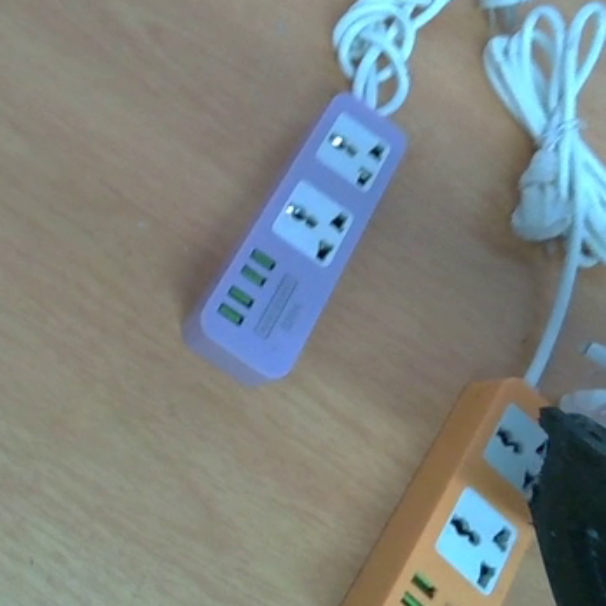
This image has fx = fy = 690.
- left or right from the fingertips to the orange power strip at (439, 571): Right
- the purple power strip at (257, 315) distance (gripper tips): 217 millimeters
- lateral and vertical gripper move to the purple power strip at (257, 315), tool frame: Right 9 millimeters, then down 107 millimeters
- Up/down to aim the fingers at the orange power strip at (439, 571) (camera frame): Down
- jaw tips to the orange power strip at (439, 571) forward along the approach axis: 128 millimeters
